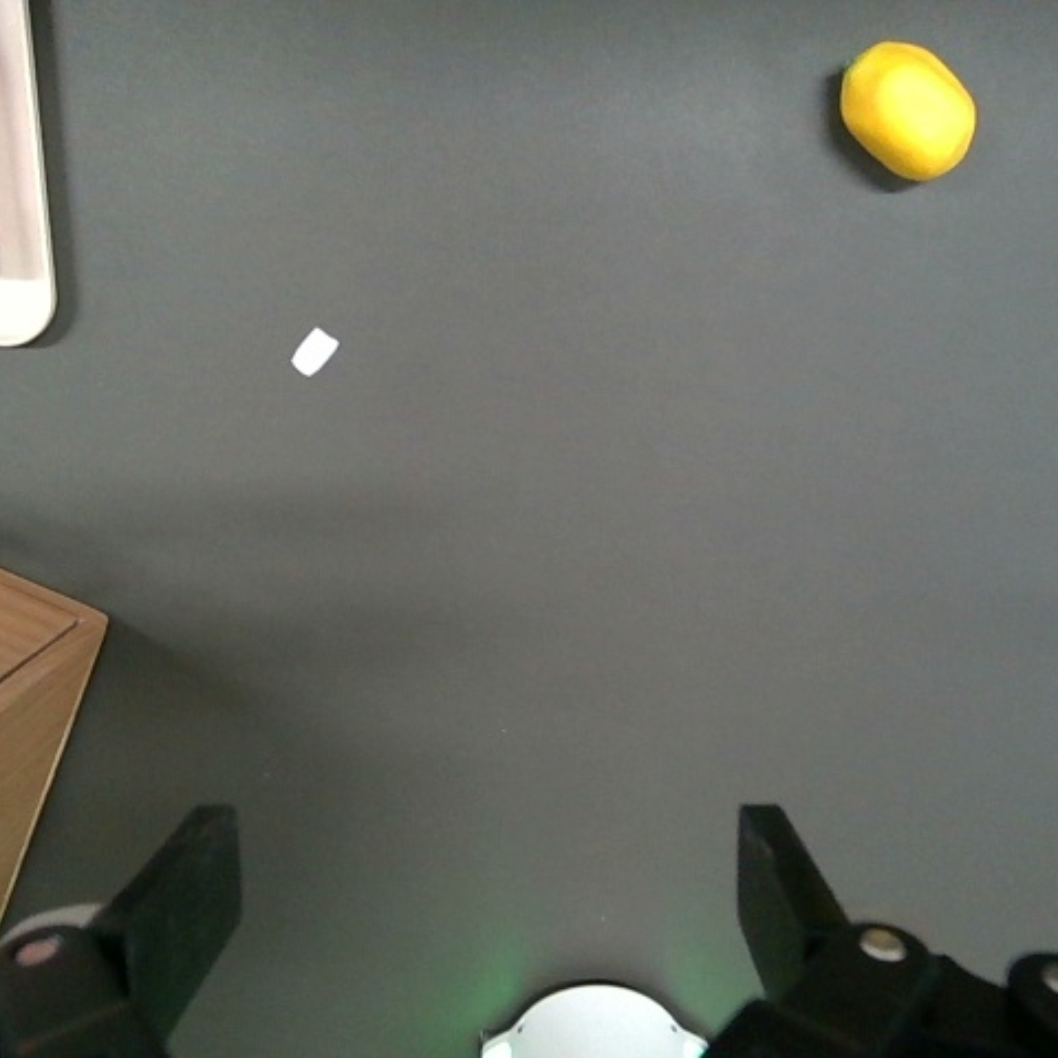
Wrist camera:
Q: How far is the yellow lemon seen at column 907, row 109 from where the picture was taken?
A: I'd say 449 millimetres.
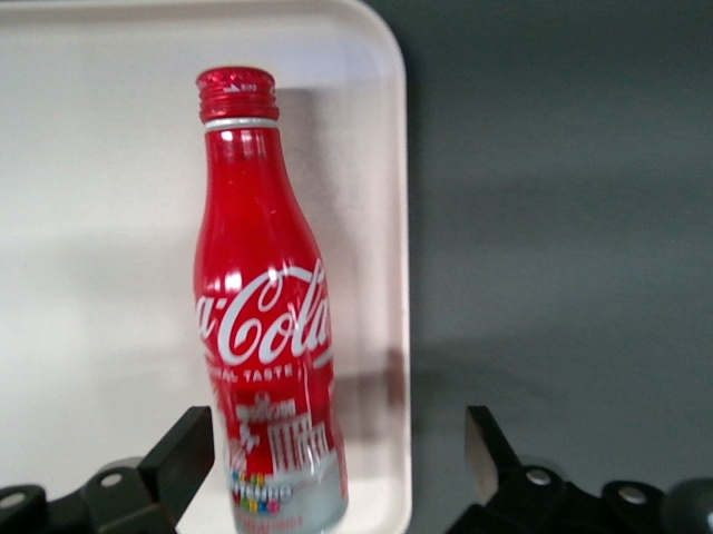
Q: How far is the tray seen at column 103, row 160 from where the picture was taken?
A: I'd say 192 millimetres.
